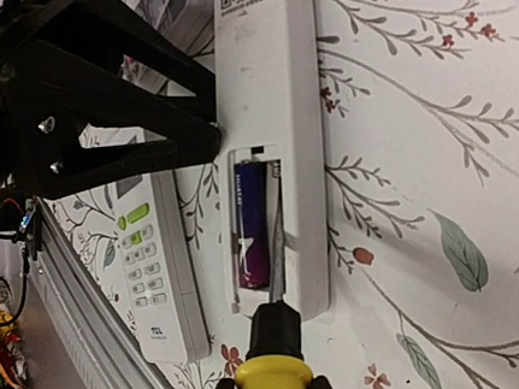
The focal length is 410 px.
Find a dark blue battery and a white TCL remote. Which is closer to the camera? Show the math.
Dark blue battery: pixel (254, 269), depth ≈ 14.1 cm
White TCL remote: pixel (163, 294), depth ≈ 19.8 cm
Comparison: 14.1 < 19.8
Closer to the camera: dark blue battery
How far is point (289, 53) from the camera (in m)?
0.131
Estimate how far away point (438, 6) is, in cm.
11.1
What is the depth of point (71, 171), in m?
0.150
